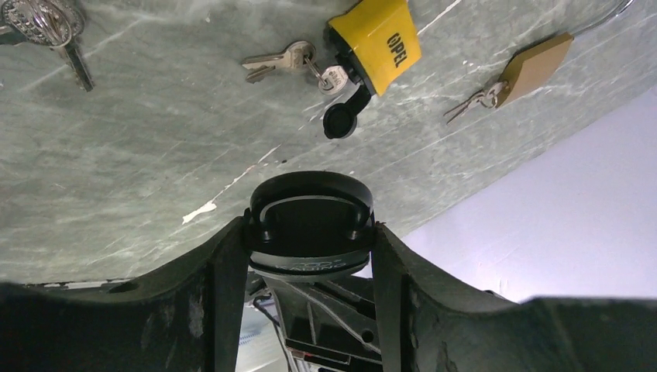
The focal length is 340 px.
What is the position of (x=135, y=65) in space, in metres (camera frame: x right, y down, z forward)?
(-0.086, -0.055, 0.148)

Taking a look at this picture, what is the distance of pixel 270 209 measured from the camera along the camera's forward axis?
0.421 feet

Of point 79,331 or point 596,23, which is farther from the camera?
point 596,23

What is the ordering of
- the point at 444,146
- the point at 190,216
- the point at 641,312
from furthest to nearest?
the point at 444,146, the point at 190,216, the point at 641,312

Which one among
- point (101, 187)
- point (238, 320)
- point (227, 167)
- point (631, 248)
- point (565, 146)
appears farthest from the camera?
point (565, 146)

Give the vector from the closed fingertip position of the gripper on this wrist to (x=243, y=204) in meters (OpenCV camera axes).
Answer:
(-0.071, -0.002, 0.156)

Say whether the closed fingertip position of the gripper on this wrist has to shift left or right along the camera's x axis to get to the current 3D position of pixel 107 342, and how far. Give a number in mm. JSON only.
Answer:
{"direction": "left", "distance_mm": 29}

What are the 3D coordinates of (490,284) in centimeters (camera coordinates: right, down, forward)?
(36.3, 21.6, 74.3)

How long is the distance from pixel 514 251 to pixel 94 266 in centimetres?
76.2

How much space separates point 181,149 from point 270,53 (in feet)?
0.272

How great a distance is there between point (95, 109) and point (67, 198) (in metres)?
0.076

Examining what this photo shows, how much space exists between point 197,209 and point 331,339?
14.8 centimetres

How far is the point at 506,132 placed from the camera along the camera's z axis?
1.529ft

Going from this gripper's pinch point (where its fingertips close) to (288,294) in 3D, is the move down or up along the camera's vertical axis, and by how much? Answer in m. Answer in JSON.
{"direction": "down", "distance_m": 0.052}

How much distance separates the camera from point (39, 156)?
166 millimetres

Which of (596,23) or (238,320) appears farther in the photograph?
(596,23)

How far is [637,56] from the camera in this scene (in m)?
0.434

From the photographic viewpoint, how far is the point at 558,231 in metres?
0.701

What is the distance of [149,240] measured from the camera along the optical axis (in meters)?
0.284

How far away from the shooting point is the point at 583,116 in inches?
22.84

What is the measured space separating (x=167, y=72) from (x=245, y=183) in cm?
12.7

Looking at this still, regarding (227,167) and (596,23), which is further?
(596,23)

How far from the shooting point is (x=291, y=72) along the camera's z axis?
19.3 centimetres

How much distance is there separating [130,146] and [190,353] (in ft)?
0.484

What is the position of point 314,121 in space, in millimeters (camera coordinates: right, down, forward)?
(-10, -48, 243)

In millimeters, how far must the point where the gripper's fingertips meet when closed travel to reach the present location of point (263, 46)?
95

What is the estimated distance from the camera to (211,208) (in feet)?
0.929
